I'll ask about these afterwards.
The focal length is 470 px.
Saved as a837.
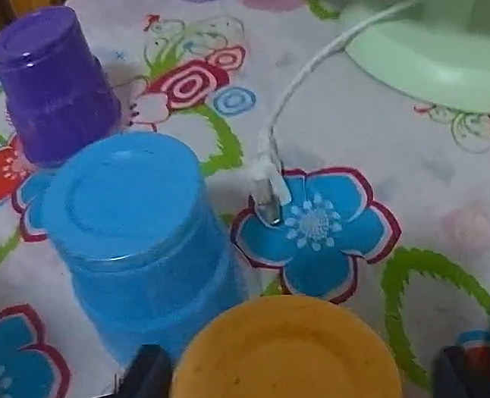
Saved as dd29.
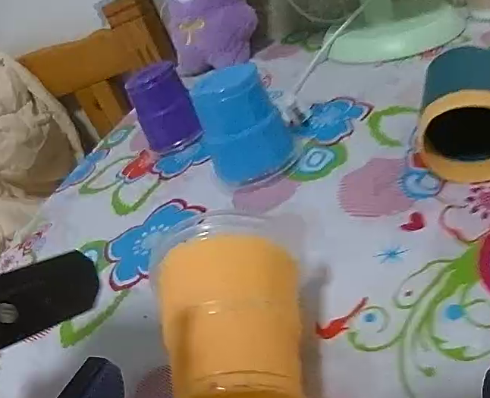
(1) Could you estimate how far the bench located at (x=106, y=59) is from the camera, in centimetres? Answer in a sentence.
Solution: From where the picture was taken, the bench located at (x=106, y=59) is about 76 centimetres away.
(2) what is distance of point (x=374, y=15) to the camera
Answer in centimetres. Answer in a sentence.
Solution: The camera sees point (x=374, y=15) at a depth of 50 centimetres.
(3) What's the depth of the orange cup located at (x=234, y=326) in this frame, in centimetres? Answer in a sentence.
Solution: The orange cup located at (x=234, y=326) sits 18 centimetres from the camera.
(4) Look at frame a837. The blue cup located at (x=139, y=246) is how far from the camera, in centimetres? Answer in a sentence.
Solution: The scene depth at the blue cup located at (x=139, y=246) is 13 centimetres.
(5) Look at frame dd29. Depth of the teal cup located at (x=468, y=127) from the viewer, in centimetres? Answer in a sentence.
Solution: Looking through the camera, the teal cup located at (x=468, y=127) is about 30 centimetres away.
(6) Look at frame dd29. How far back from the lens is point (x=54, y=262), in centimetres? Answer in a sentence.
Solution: Looking through the camera, point (x=54, y=262) is about 13 centimetres away.
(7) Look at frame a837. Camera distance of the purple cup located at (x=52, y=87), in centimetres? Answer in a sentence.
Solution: Looking through the camera, the purple cup located at (x=52, y=87) is about 23 centimetres away.
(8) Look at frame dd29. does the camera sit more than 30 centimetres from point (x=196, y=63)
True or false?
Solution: true
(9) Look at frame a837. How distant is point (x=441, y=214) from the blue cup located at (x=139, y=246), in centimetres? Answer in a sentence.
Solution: Measured point to point, the blue cup located at (x=139, y=246) and point (x=441, y=214) are 16 centimetres apart.
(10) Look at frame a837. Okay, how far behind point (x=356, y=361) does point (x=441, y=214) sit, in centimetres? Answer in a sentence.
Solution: Compared with point (x=356, y=361), point (x=441, y=214) is farther from the lens by 12 centimetres.
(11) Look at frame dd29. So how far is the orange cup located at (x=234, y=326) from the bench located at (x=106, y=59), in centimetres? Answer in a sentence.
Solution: From the orange cup located at (x=234, y=326) to the bench located at (x=106, y=59) it is 70 centimetres.
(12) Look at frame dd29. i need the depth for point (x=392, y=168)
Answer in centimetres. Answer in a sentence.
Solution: The range from the camera to point (x=392, y=168) is 31 centimetres.
